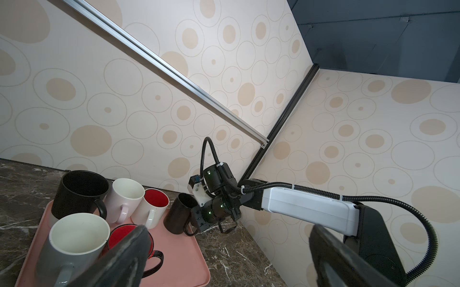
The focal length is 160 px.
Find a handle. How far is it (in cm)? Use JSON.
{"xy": [99, 203], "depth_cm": 34.9}
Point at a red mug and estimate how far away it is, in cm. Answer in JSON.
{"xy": [123, 229], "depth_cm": 34.5}
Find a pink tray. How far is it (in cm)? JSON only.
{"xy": [184, 271], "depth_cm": 43.4}
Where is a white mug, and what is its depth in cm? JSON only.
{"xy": [117, 202], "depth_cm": 39.0}
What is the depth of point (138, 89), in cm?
54.1
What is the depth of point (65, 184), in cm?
34.7
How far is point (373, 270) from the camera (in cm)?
6.3
